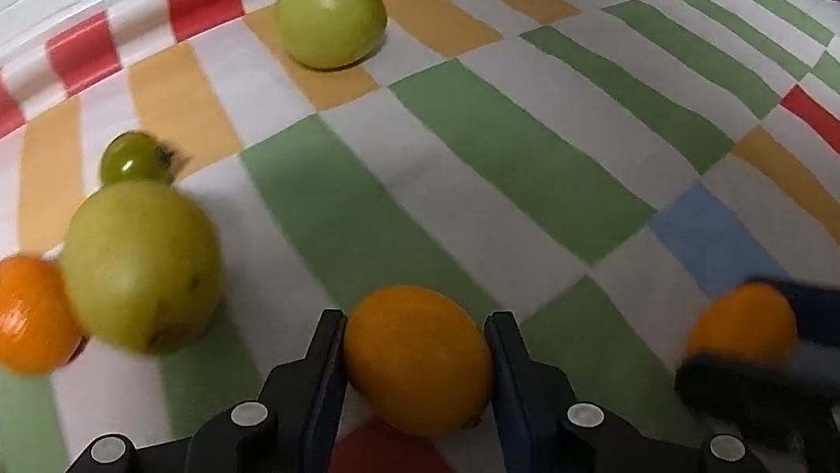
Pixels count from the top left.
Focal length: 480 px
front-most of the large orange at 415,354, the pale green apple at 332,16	The large orange
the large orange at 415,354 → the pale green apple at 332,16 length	6 in
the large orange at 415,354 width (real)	1 in
